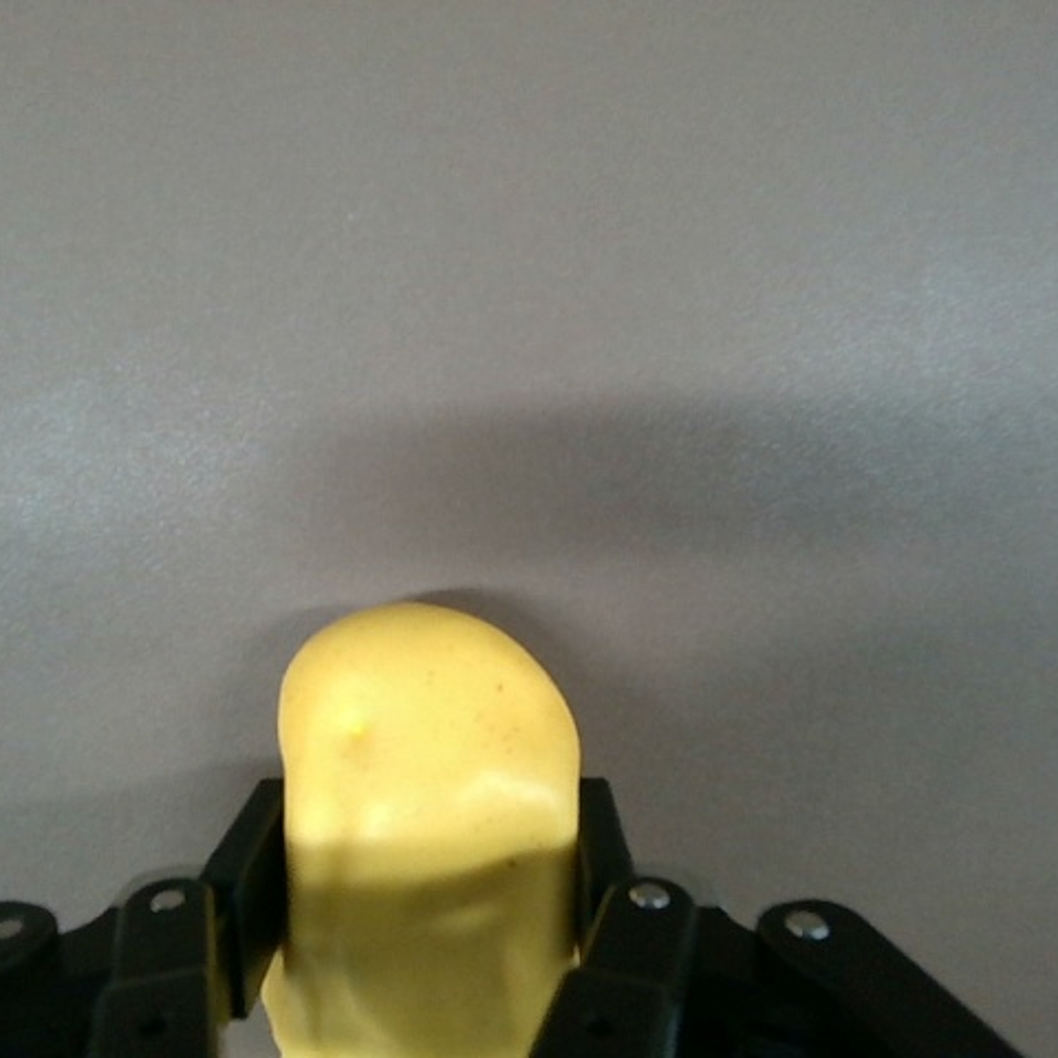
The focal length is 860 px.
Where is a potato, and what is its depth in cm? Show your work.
Pixel: (422, 827)
Endpoints: (285, 828), (578, 835)
Size in pixels = sqrt((578 - 285)**2 + (835 - 828)**2) = 293 px
Real size ~ 4.6 cm
Distance from the camera = focal length * real size / size in pixels = 860 * 4.6 / 293 = 13.5 cm
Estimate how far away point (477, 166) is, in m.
0.158
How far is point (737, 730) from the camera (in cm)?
16.7
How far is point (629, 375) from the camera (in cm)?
16.2
